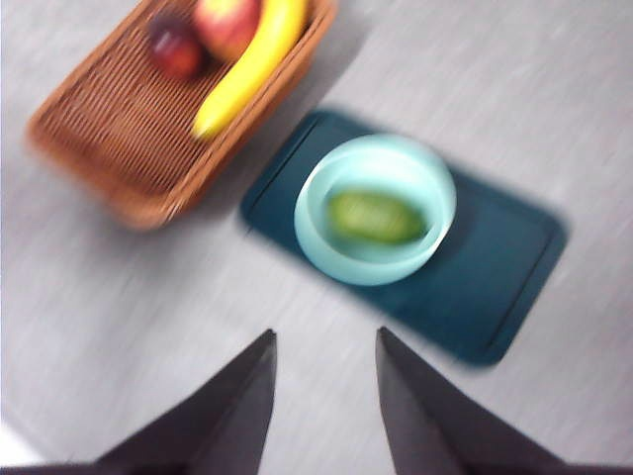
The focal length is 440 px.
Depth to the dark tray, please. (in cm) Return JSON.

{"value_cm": 37.2}

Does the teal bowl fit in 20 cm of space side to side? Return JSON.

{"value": true}

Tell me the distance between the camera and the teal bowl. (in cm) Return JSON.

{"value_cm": 38.0}

